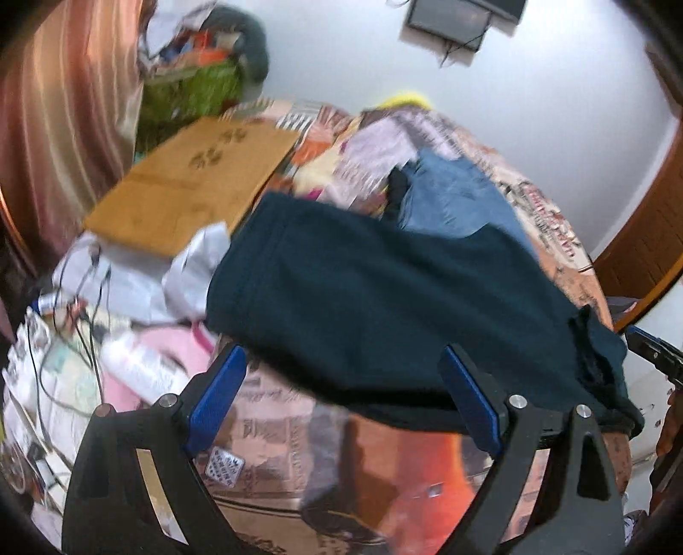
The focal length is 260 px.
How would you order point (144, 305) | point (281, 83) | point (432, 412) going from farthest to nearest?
point (281, 83) > point (144, 305) > point (432, 412)

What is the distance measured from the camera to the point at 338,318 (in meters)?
0.195

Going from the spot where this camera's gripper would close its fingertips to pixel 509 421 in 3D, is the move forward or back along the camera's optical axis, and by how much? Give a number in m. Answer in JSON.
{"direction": "back", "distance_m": 0.072}

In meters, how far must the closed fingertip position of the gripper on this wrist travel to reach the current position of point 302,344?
0.050

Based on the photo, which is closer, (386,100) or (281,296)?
(281,296)

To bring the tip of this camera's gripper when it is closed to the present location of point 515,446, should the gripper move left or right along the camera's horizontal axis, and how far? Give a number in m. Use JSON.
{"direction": "right", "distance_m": 0.045}

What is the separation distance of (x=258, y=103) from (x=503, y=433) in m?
1.104

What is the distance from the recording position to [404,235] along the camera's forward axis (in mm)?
284

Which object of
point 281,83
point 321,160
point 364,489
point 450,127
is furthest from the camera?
point 281,83

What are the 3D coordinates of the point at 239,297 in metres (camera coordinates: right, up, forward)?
(-0.072, -0.016, 0.174)

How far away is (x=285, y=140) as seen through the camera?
600 millimetres

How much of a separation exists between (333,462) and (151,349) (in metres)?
0.268

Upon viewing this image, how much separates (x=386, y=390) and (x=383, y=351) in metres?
0.029

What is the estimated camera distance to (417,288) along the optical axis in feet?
0.782

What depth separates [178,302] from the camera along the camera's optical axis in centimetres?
29.7

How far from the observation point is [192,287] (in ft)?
0.979

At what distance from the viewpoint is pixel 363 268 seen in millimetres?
245

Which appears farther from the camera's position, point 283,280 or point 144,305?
point 144,305

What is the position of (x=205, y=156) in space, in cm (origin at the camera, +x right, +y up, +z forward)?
(-30.4, 26.2, 48.1)

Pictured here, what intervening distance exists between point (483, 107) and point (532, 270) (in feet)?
4.643

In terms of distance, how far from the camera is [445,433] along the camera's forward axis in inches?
6.91

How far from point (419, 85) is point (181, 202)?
1388 millimetres

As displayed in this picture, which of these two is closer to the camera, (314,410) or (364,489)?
(364,489)

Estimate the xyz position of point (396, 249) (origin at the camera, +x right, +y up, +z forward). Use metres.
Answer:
(0.057, 0.028, 0.274)

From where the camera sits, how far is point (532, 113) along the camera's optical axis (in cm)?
104.5

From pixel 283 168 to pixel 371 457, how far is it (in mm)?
635

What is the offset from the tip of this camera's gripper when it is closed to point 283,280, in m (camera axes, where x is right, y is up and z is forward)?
(-0.045, 0.031, 0.068)
